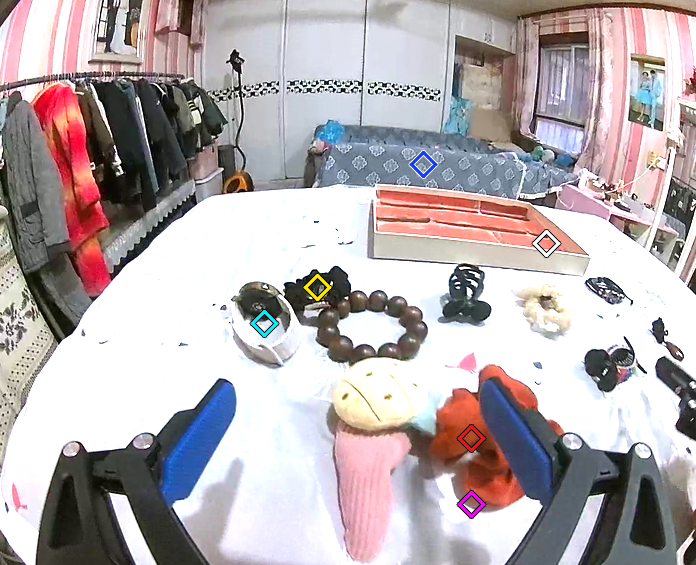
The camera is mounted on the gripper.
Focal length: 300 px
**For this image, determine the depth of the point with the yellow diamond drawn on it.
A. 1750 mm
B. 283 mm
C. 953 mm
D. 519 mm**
B

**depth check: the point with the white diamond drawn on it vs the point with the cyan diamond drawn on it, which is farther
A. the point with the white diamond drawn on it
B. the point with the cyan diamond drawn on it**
A

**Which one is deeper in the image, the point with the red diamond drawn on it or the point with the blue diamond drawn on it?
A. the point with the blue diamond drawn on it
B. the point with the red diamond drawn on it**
A

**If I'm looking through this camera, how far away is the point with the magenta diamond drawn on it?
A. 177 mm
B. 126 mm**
B

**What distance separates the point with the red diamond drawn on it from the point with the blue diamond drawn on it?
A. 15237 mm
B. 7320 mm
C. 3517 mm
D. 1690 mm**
D

